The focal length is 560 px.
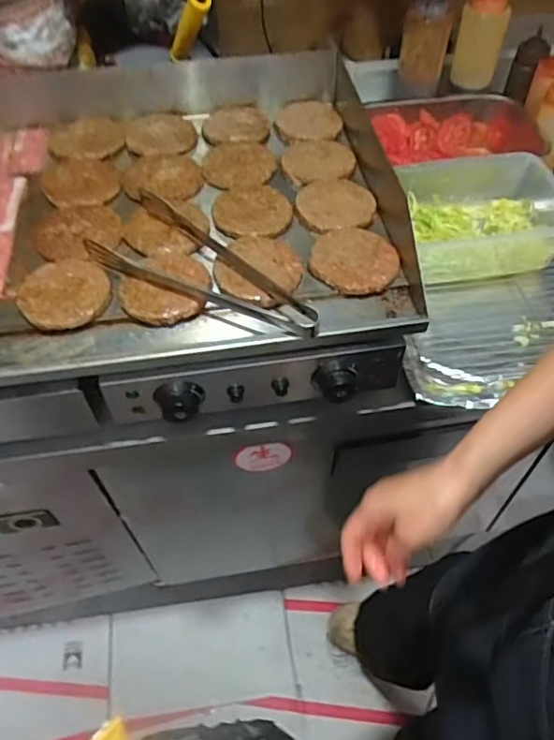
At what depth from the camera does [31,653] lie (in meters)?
1.180

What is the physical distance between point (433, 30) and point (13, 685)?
1.439m

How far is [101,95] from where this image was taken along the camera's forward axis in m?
0.793

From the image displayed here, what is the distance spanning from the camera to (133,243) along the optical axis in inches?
26.07

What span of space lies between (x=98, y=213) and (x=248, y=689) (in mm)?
1011

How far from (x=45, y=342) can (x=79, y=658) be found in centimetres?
88.7

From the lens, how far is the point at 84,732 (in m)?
1.126

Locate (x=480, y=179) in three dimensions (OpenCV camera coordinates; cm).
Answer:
(31.6, -29.6, 87.2)

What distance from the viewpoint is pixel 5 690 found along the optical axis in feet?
3.768

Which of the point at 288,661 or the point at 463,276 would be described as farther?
the point at 288,661

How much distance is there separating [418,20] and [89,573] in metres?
1.089

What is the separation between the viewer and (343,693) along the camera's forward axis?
3.856ft

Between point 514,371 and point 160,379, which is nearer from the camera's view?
point 160,379

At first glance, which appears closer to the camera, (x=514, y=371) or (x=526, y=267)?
(x=514, y=371)

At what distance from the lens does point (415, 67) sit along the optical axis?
91.7 cm

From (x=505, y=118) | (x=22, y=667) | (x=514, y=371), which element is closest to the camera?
(x=514, y=371)

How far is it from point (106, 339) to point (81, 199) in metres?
0.213

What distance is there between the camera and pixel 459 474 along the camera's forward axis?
0.435 m

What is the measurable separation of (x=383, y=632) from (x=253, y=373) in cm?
56.9

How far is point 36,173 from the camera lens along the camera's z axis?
75.7cm

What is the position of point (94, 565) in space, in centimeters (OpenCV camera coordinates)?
(-33.6, 35.8, 103.2)

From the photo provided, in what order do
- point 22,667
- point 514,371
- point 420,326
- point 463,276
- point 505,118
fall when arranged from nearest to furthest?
point 420,326
point 514,371
point 463,276
point 505,118
point 22,667

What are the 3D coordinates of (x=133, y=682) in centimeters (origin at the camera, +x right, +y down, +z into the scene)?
(-30.1, 65.3, 117.6)
